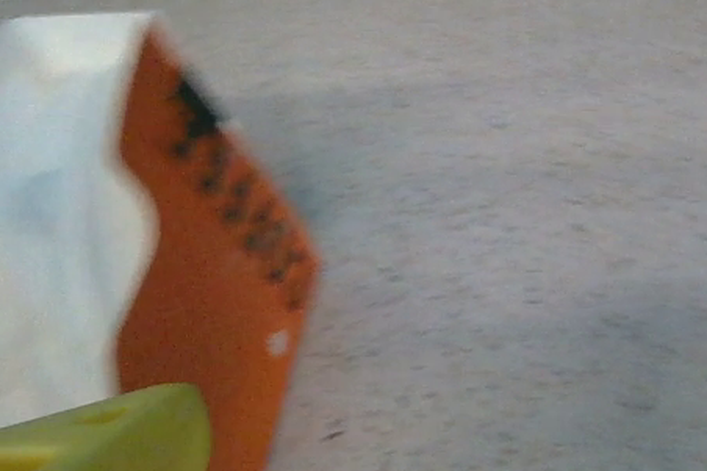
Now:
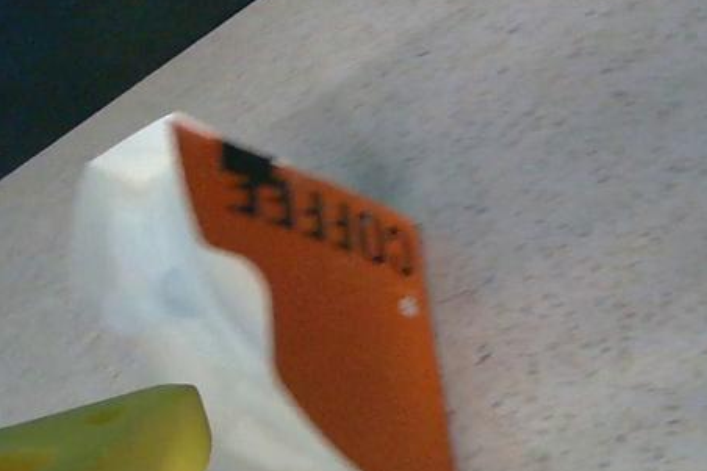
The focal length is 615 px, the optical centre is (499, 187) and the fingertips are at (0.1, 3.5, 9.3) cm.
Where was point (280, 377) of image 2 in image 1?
[115, 353]
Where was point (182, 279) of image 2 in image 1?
[57, 186]
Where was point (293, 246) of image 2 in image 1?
[201, 214]
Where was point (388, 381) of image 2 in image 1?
[219, 419]
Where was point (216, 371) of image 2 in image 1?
[26, 312]
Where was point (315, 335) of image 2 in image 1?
[173, 325]
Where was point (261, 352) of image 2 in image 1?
[107, 312]
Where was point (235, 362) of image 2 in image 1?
[62, 310]
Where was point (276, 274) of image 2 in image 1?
[170, 232]
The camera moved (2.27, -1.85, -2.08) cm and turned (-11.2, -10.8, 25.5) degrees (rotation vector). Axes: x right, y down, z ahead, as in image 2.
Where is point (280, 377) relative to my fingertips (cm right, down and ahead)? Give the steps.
In image 1: (115, 353)
Lens distortion: small
With the camera's turn undone = (115, 353) rotated by (11.2, 10.8, -25.5) degrees = (340, 330)
Shift in x = 340 - 280 = 60 px
Pixels from centre = 340 - 499 = -159 px
Depth = (focal length · move right - pixels from centre · move ahead) / shift = (615 · 2.27 - (-159) · (-2.08)) / 60 = (1396.05 - 330.72) / 60 = 1065.33 / 60 = 17.8 cm
Right of the camera = (x - centre x) · depth / focal length = (280 - 499) · 17.8 / 615 = -6.3 cm
Down from the camera = (y - centre y) · depth / focal length = (377 - 187) · 17.8 / 615 = 5.5 cm
Offset = (right, down, depth) - fingertips = (-6.3, 5.5, 17.8) - (0.1, 3.5, 9.3) = (-6.4, 2.0, 8.5) cm
Between the fingers? no
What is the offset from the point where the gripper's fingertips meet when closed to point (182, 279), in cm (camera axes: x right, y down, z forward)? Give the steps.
In image 1: (57, 186)
Lens distortion: small
With the camera's turn undone = (57, 186) rotated by (11.2, 10.8, -25.5) degrees = (225, 222)
Shift in y = 222 - 279 = -57 px
Pixels from centre = 222 - 187 = 35 px
Depth = (focal length · move down - pixels from centre · move ahead) / shift = (615 · (-1.85) - 35 · (-2.08)) / (-57) = (-1137.75 - (-72.8)) / (-57) = -1064.95 / (-57) = 18.7 cm
Right of the camera = (x - centre x) · depth / focal length = (182 - 499) · 18.7 / 615 = -9.6 cm
Down from the camera = (y - centre y) · depth / focal length = (279 - 187) · 18.7 / 615 = 2.8 cm
Offset = (right, down, depth) - fingertips = (-9.6, 2.8, 18.7) - (0.1, 3.5, 9.3) = (-9.7, -0.7, 9.4) cm
Between the fingers? no
